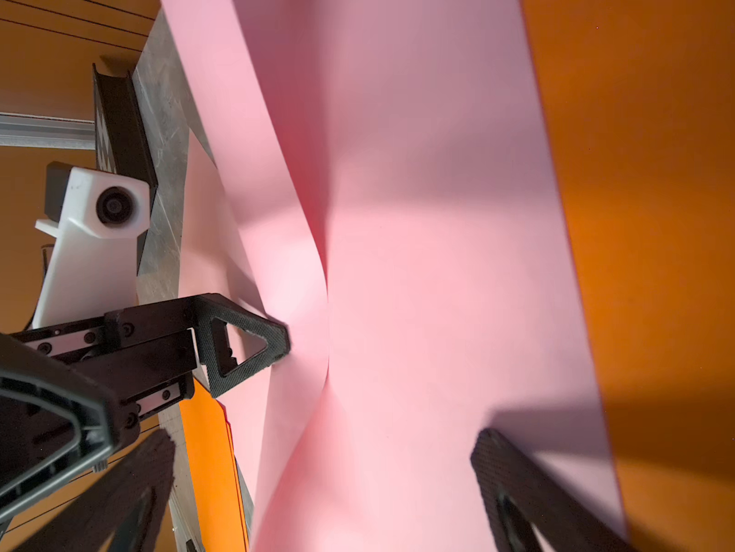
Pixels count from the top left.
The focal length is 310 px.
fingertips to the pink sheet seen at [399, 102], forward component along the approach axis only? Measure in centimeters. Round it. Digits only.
5
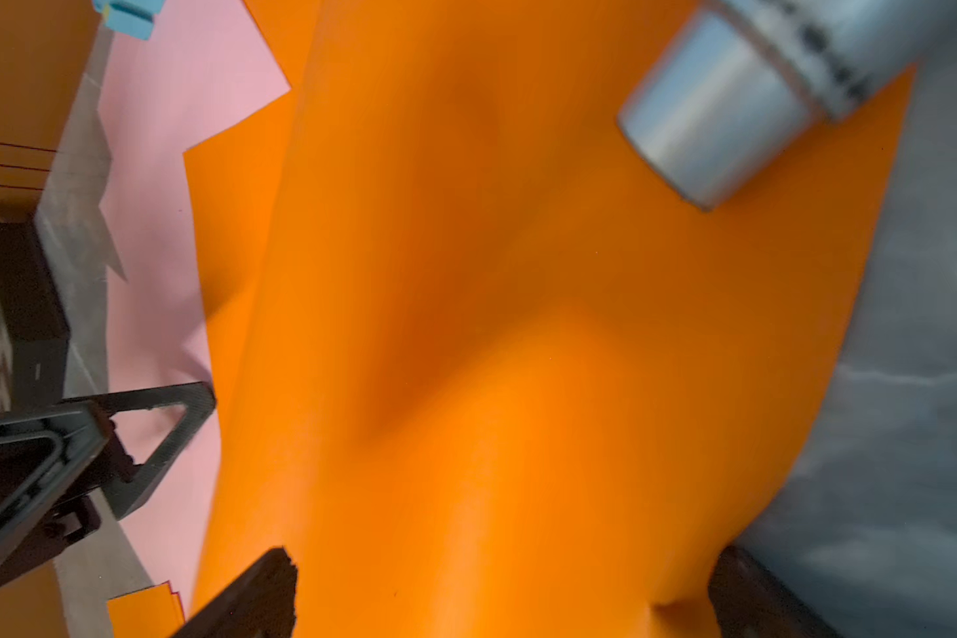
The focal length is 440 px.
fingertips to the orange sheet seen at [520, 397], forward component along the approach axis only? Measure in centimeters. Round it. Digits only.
3
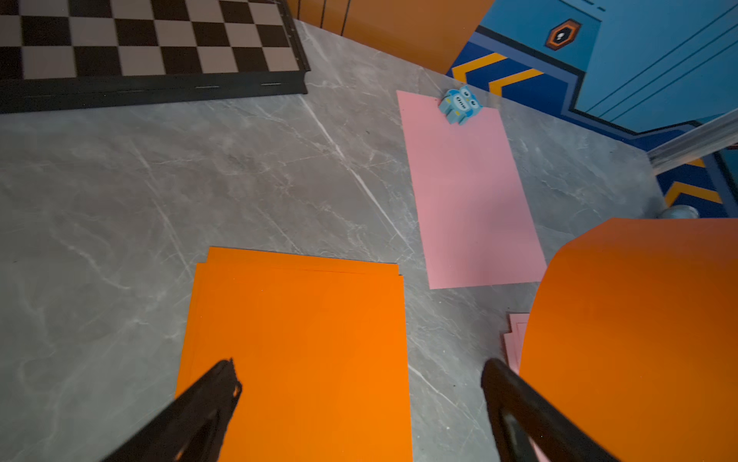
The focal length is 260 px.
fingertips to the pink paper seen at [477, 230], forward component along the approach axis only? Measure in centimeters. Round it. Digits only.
27
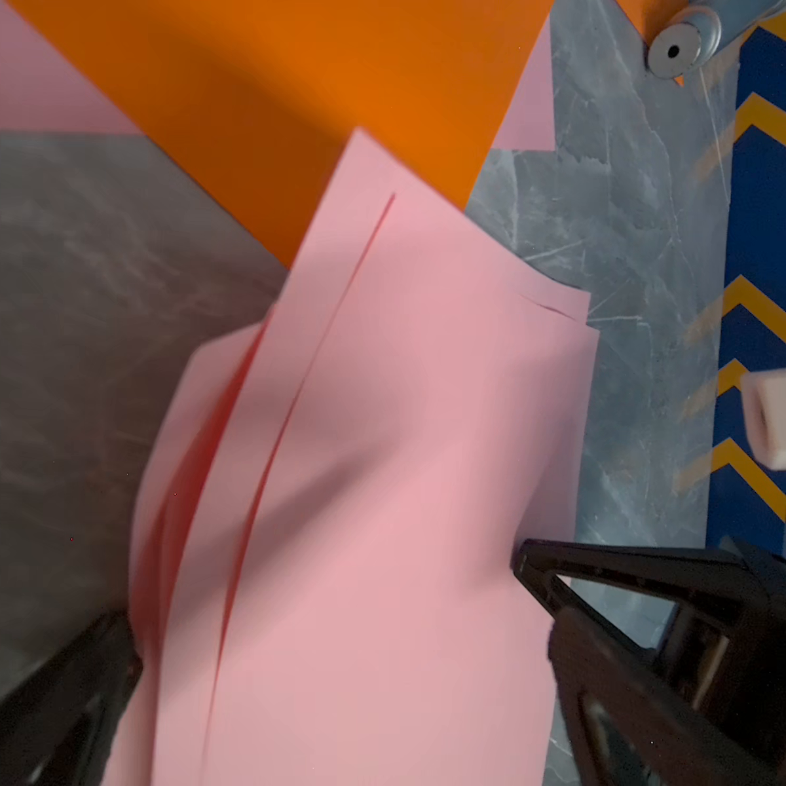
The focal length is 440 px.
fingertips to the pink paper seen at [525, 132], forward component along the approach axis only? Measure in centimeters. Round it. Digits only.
14
